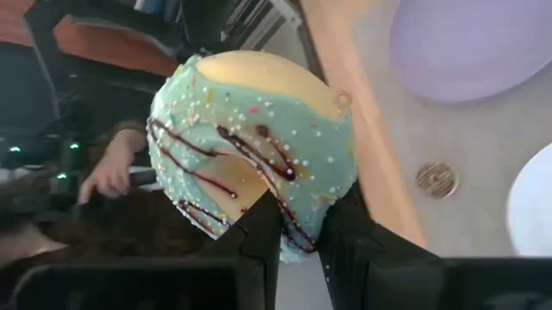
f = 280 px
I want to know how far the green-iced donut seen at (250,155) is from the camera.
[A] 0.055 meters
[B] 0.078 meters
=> B
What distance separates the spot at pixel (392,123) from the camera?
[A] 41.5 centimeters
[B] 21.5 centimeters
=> A
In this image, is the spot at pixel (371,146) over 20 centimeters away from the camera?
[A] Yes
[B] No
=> A
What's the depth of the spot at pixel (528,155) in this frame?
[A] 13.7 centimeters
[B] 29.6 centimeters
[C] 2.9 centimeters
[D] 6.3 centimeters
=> B
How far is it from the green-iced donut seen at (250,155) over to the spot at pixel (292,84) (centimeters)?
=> 2.3 centimeters
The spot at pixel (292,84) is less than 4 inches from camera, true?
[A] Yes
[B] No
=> A
